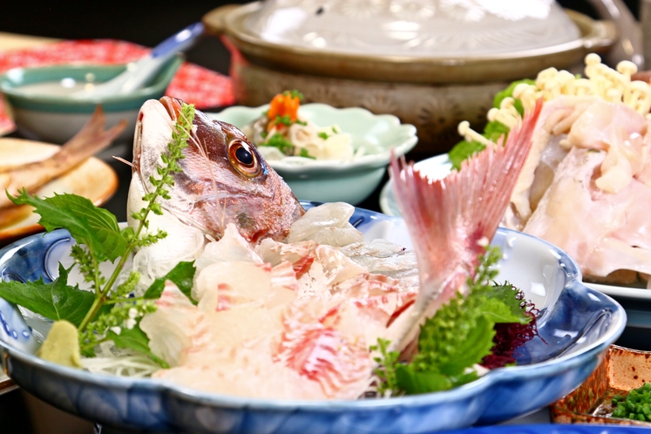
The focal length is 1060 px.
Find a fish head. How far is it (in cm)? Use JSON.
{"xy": [213, 175], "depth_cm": 53.9}
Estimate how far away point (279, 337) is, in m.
0.461
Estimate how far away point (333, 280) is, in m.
0.513
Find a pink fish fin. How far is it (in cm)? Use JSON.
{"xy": [458, 212], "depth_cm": 46.3}
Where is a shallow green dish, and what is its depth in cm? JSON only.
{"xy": [338, 172], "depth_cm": 75.6}
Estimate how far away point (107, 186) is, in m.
0.836
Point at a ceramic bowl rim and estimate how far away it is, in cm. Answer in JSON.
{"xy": [341, 164], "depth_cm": 75.1}
